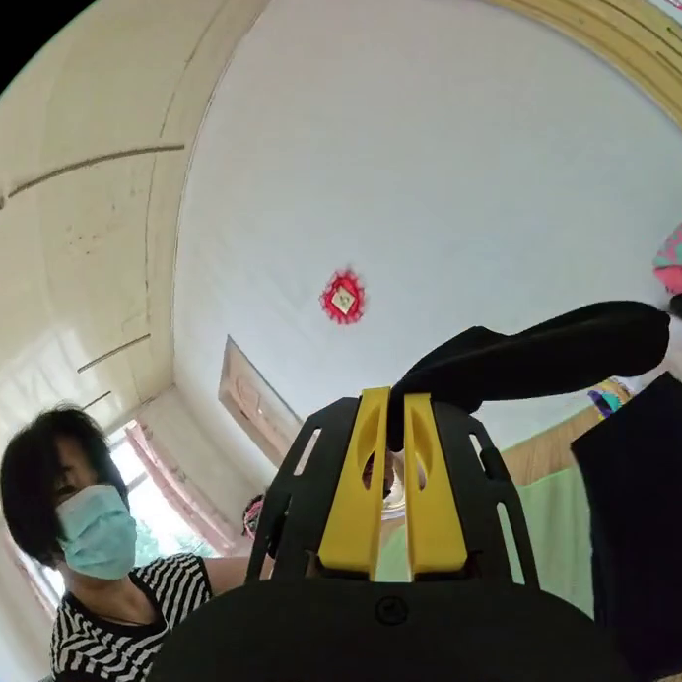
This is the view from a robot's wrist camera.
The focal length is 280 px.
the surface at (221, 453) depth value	3.22m
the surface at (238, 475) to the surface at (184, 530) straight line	1.00m
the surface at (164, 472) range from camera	2.89m
